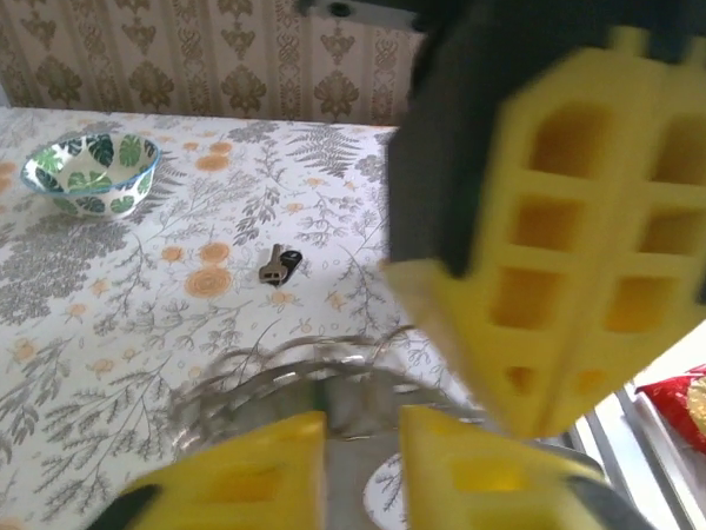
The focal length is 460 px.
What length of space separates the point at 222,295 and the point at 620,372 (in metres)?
0.351

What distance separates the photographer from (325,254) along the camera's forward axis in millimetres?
438

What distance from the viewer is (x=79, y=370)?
0.327m

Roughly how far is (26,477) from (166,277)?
179 mm

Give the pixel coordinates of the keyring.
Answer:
(274, 375)

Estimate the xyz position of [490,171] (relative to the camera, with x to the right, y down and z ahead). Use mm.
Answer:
(18, -13, 61)

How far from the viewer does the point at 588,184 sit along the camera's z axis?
2.52 inches

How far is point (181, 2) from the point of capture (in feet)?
2.005

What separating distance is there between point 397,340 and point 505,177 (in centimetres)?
30.8

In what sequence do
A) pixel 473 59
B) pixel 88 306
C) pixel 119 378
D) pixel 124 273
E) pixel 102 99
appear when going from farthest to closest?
pixel 102 99
pixel 124 273
pixel 88 306
pixel 119 378
pixel 473 59

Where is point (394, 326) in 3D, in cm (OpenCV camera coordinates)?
(3.4, 5.0, 37.2)

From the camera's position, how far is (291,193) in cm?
51.6

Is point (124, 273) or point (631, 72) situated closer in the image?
point (631, 72)

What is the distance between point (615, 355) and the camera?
0.074m

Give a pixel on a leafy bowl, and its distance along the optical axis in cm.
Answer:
(88, 174), 48.8 cm

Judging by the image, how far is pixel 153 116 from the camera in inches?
25.74

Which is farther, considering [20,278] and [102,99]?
[102,99]

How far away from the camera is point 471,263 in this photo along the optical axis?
0.215 feet

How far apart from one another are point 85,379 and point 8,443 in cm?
5.4
